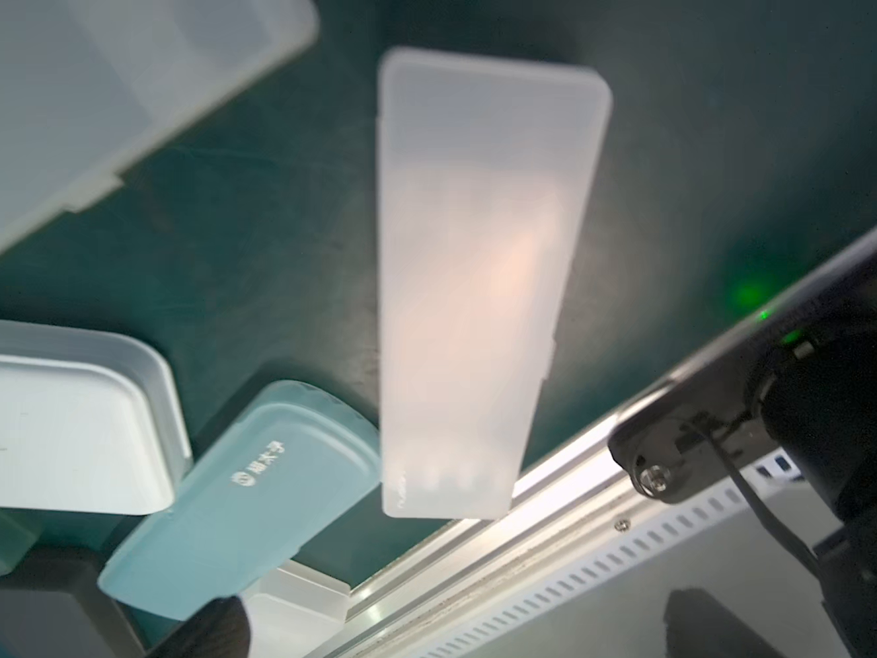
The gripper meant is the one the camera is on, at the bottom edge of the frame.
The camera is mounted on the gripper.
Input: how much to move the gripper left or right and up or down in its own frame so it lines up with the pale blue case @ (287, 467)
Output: left: 8.2cm, down: 4.9cm
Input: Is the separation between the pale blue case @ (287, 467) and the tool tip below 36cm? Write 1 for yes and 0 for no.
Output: 1
